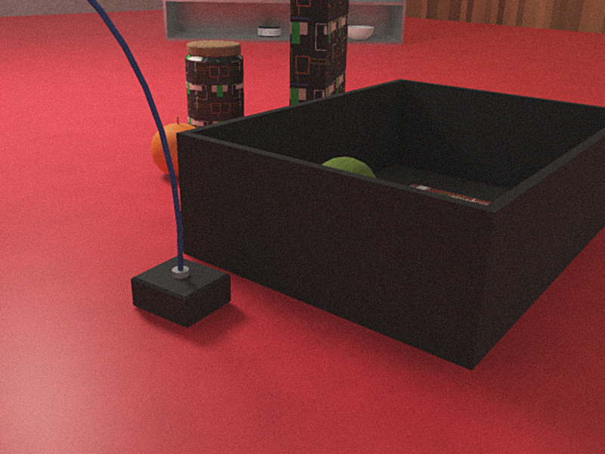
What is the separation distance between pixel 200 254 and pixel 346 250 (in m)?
0.174

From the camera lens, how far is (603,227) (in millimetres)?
695

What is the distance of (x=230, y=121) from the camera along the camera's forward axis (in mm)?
612

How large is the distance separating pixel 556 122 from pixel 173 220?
1.501 ft

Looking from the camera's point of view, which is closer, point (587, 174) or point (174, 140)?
point (587, 174)

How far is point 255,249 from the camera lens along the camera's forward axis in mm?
548

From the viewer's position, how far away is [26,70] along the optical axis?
5.199 ft

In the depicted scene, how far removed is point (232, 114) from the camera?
93.3cm

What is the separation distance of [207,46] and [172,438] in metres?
0.643

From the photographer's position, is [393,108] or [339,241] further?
[393,108]

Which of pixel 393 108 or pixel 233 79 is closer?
pixel 393 108

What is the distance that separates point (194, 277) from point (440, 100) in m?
0.461

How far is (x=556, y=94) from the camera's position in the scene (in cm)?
142.6

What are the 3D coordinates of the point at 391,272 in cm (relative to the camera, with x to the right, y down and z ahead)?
(6.5, 3.3, 46.4)

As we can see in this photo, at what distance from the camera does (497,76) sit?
163.6 cm

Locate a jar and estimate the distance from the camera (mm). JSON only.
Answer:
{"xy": [214, 82], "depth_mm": 905}

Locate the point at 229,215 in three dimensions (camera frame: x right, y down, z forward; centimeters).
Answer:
(-6.4, -1.0, 55.6)

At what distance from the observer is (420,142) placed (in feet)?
2.820
